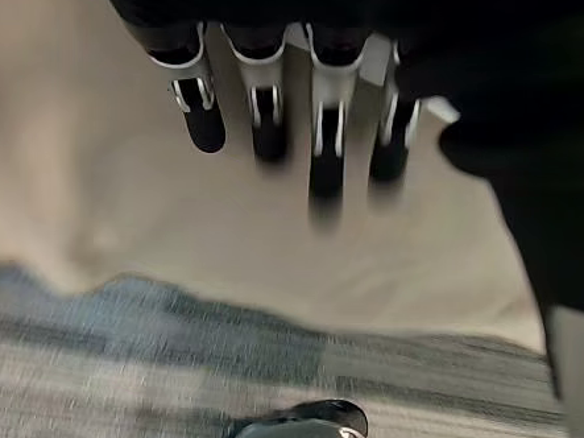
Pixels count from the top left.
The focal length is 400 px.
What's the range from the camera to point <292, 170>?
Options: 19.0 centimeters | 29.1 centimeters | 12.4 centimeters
19.0 centimeters
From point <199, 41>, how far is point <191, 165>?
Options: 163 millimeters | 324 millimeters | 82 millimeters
82 millimeters
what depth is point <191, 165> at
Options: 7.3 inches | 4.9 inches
7.3 inches
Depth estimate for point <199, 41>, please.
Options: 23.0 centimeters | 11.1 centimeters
11.1 centimeters
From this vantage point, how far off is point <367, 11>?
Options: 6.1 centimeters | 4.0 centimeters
6.1 centimeters
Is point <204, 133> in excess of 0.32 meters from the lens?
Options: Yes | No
No
